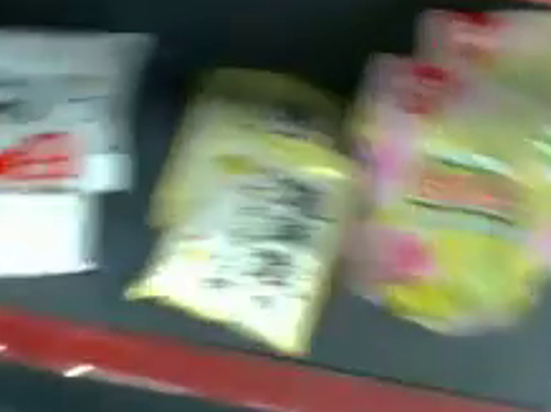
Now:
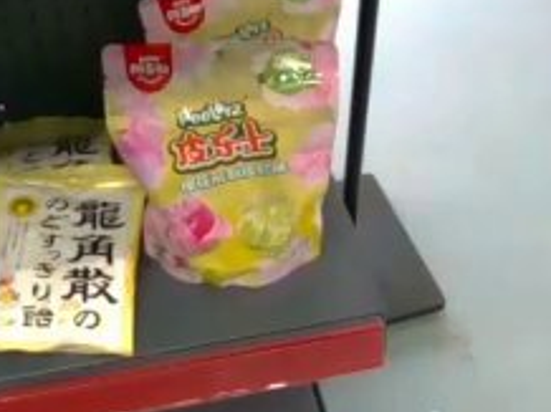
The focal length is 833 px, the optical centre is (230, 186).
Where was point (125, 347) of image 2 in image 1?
[297, 348]
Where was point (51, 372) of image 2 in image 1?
[213, 343]
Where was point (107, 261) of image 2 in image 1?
[297, 250]
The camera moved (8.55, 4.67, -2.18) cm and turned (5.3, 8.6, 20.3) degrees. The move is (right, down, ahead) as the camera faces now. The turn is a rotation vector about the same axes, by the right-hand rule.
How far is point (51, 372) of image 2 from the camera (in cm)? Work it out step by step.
In image 1: (213, 343)
Lens distortion: small
Without the rotation = (213, 343) rotated by (-5.3, -8.6, -20.3) degrees = (159, 443)
Parallax in x = 159 − 51 = 108 px
Pixels from centre = 159 − 230 = -71 px
Depth = (focal length × move right − pixels from centre × move ahead) / parallax = (833 × 8.55 − (-71) × (-2.18)) / 108 = (7122.15 − 154.78) / 108 = 6967.37 / 108 = 64.5 cm
